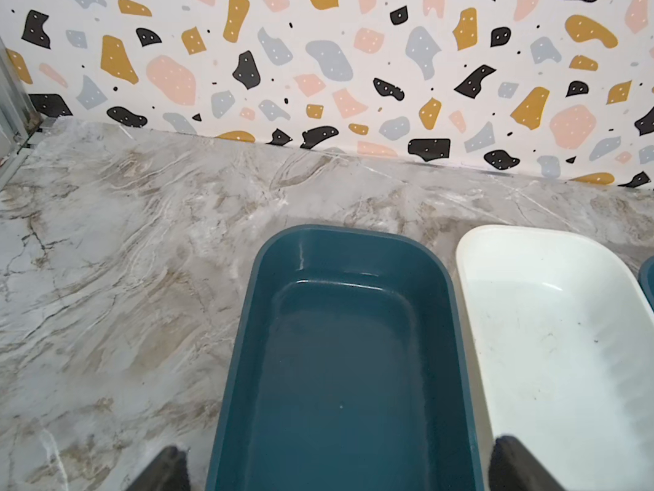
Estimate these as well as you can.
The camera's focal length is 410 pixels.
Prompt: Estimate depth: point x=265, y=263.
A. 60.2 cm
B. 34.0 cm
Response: B

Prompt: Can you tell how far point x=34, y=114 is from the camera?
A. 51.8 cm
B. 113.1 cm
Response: A

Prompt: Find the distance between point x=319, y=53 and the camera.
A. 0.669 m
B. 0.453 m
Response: B

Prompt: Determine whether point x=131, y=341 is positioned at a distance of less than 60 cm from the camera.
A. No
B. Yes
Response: B

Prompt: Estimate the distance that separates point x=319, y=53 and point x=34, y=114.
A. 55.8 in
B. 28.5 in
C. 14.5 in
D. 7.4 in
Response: C

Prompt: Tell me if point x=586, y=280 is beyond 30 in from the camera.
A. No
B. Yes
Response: A

